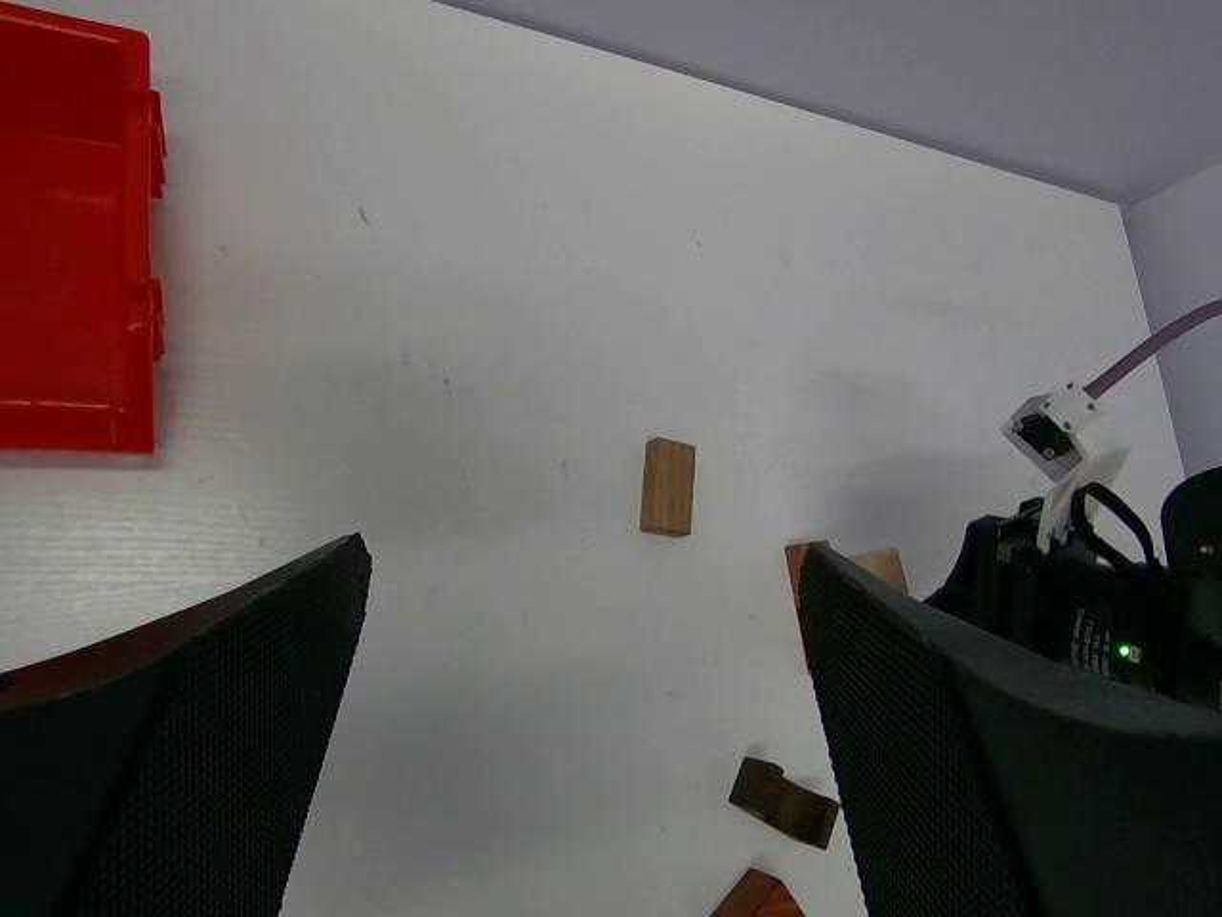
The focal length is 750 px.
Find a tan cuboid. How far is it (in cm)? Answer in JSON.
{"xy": [667, 488], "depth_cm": 47.8}
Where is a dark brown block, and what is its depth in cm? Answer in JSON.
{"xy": [781, 803], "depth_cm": 46.8}
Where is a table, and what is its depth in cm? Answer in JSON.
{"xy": [573, 287], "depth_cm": 49.4}
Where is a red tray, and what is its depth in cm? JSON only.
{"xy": [69, 247], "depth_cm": 36.5}
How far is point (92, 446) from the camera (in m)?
0.335
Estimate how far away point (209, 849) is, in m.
0.093
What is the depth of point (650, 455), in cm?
48.7
